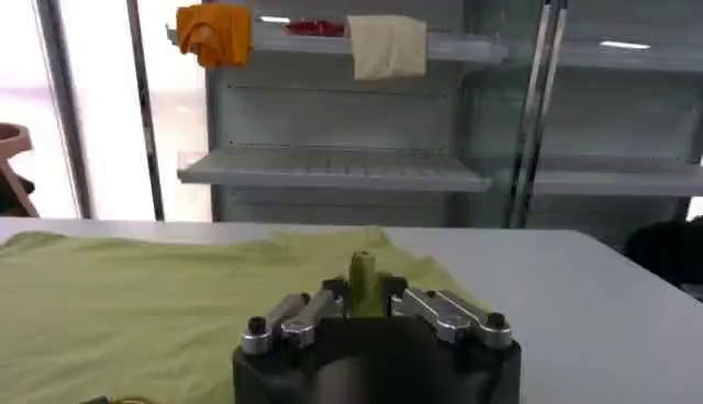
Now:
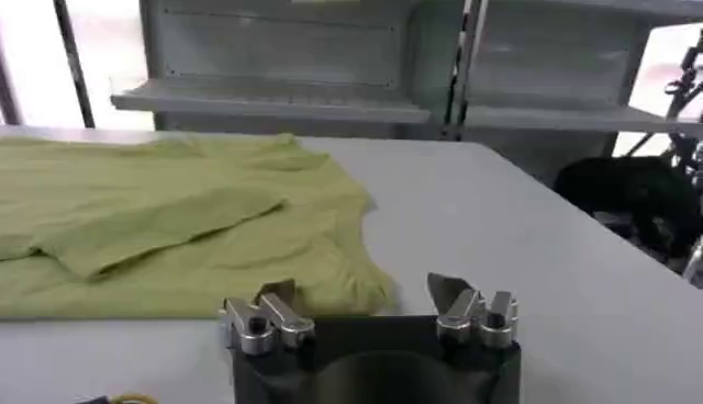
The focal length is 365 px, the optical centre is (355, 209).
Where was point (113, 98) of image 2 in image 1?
[179, 172]
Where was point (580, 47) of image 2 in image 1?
[642, 108]
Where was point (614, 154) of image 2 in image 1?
[688, 218]
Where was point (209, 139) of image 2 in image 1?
[294, 234]
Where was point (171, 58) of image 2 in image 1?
[231, 130]
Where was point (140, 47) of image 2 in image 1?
[203, 121]
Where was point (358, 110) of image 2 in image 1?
[418, 180]
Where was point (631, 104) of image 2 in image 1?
[701, 164]
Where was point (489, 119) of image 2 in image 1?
[555, 186]
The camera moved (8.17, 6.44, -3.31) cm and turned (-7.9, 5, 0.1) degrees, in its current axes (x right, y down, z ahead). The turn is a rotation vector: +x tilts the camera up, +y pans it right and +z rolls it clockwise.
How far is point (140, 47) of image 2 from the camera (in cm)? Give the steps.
In image 1: (203, 121)
Lens distortion: small
Without the rotation = (203, 121) rotated by (7.9, -5, -0.1) degrees = (156, 61)
Disparity in x = 156 - 140 = 16 px
Pixels from centre = 156 - 355 = -199 px
Depth = (focal length * move right - pixels from centre * move ahead) / disparity = (365 * 8.17 - (-199) * (-3.31)) / 16 = (2982.05 - 658.69) / 16 = 2323.36 / 16 = 145.2 cm
